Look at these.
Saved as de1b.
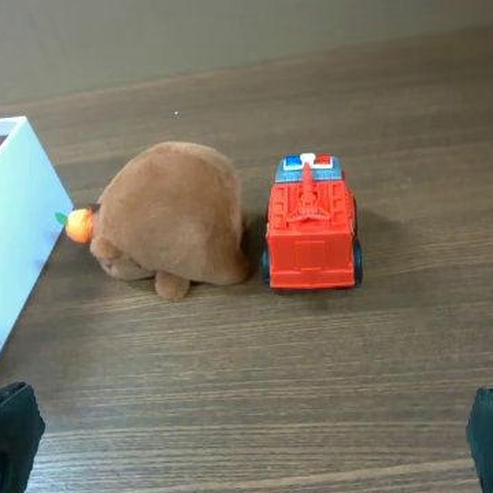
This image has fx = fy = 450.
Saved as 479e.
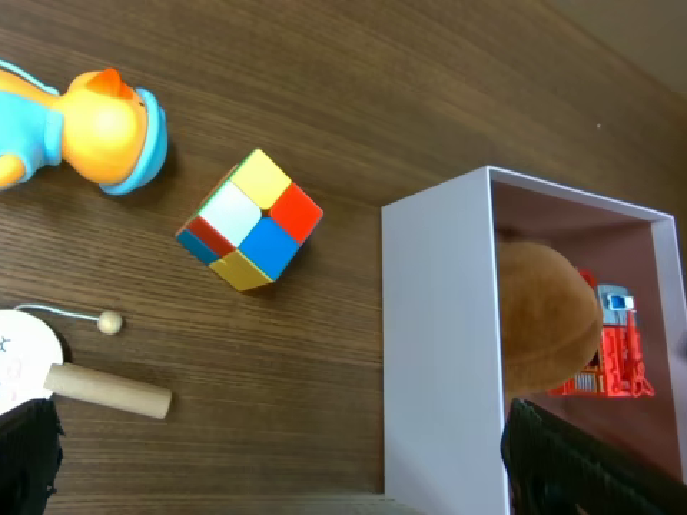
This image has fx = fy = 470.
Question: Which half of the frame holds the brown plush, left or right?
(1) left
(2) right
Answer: 2

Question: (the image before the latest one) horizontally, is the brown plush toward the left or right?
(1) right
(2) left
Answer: 2

